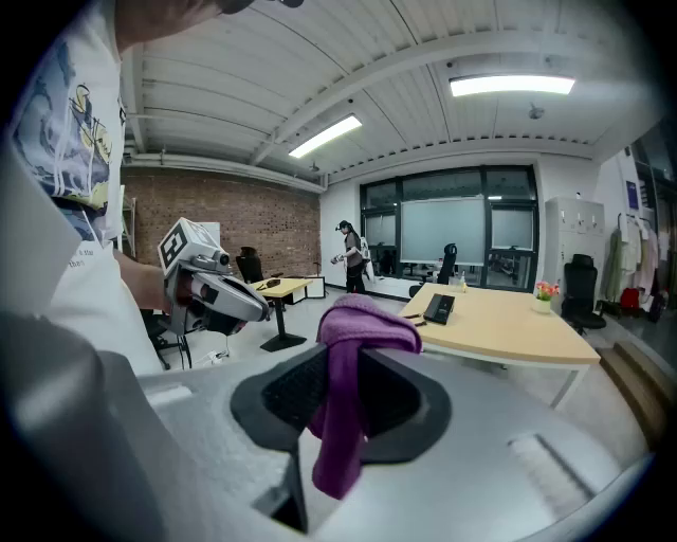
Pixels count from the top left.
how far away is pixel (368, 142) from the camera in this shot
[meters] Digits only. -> 2.16
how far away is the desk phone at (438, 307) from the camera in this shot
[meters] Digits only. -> 0.71
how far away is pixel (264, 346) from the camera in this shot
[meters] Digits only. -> 1.49
